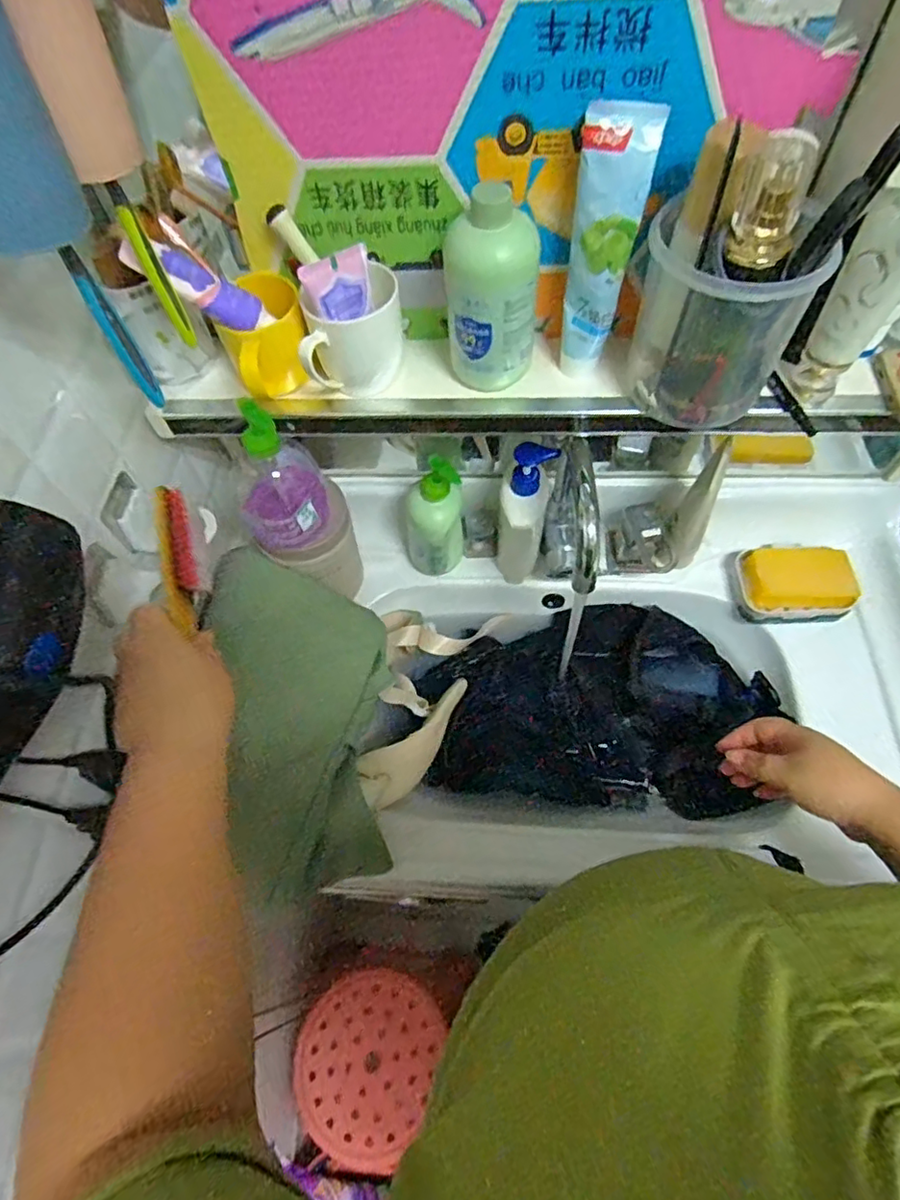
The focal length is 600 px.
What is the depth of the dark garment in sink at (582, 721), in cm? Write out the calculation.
Edge pixels: (423, 674), (788, 714)
Actual size: about 44.3 cm
Apparent size = sqrt((788 - 423)^2 + (714 - 674)^2) = 367 px
Distance = focal length * actual size / apparent size = 600 * 44.3 / 367 = 72.4 cm
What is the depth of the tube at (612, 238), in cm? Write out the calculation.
Edge pixels: (633, 102), (565, 374)
Actual size: about 21.0 cm
Apparent size = sqrt((633 - 565)^2 + (374 - 102)^2) = 280 px
Distance = focal length * actual size / apparent size = 600 * 21.0 / 280 = 45.0 cm
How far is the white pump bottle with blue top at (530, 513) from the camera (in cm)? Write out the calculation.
Edge pixels: (537, 443), (507, 582)
Actual size: about 16.1 cm
Apparent size = sqrt((537 - 507)^2 + (582 - 443)^2) = 142 px
Distance = focal length * actual size / apparent size = 600 * 16.1 / 142 = 68.0 cm
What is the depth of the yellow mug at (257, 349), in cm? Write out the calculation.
Edge pixels: (261, 271), (261, 400)
Actual size: about 10.9 cm
Apparent size = 400 - 271 = 129 px
Distance = focal length * actual size / apparent size = 600 * 10.9 / 129 = 50.7 cm
